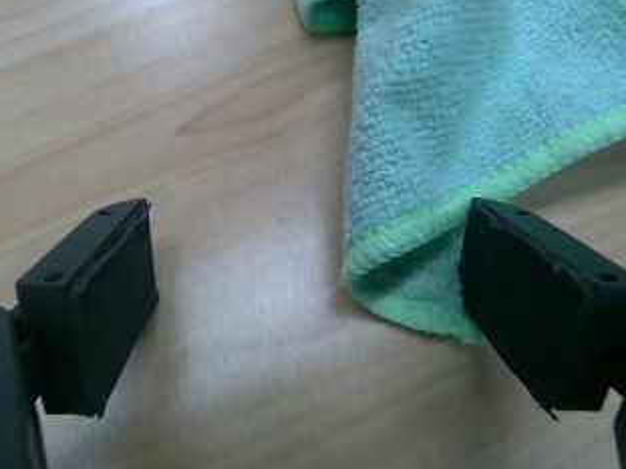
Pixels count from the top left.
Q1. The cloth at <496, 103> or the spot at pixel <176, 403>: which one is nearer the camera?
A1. The spot at pixel <176, 403> is nearer.

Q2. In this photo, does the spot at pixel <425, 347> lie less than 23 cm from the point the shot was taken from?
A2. yes

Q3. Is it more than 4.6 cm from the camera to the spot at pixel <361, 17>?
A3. yes

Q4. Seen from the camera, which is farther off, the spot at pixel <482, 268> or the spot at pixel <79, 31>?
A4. It's the spot at pixel <79, 31>.

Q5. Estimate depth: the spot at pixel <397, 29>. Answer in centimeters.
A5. Depth: 9.9 cm.

